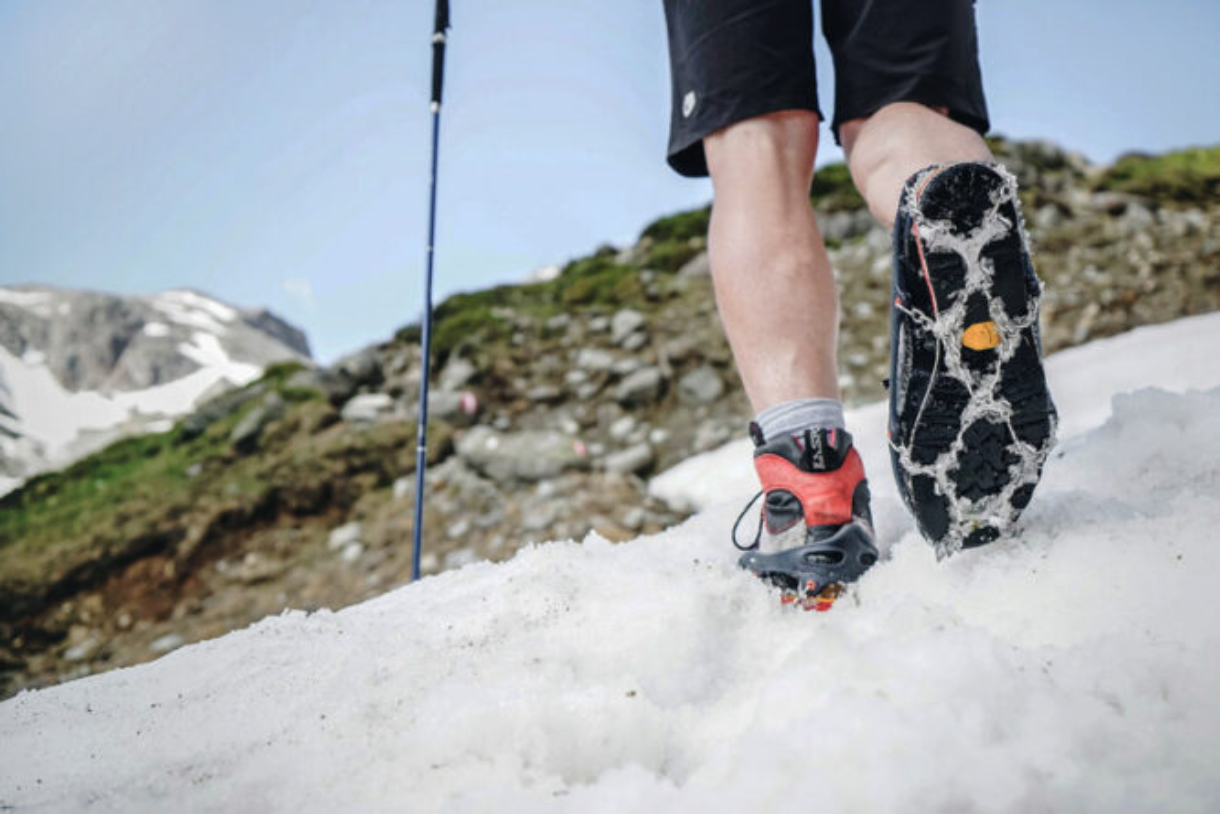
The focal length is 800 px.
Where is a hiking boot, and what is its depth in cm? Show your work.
Position in the image: (966, 357)
Endpoints: (963, 163), (970, 544)
Apparent size = √((970 − 963)² + (544 − 163)²) = 381 px
True size ≈ 28.9 cm
Depth = focal length × true size / apparent size = 800 × 28.9 / 381 = 60.7 cm
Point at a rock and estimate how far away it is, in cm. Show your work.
Position in the image: (520, 454)
Endpoints: (458, 450), (588, 458)
Apparent size = √((588 − 458)² + (458 − 450)²) = 130 px
True size ≈ 35.0 cm
Depth = focal length × true size / apparent size = 800 × 35.0 / 130 = 215.4 cm
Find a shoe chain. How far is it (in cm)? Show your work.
Position in the image: (975, 383)
Endpoints: (961, 544), (997, 167)
Apparent size = √((997 − 961)² + (544 − 167)²) = 379 px
True size ≈ 28.6 cm
Depth = focal length × true size / apparent size = 800 × 28.6 / 379 = 60.4 cm
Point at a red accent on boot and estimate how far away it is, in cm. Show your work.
Position in the image: (814, 487)
Endpoints: (754, 467), (851, 496)
Apparent size = √((851 − 754)² + (496 − 467)²) = 101 px
True size ≈ 8.9 cm
Depth = focal length × true size / apparent size = 800 × 8.9 / 101 = 70.5 cm
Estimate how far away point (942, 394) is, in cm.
60.7
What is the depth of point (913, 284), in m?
0.610
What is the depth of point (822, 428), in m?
0.708
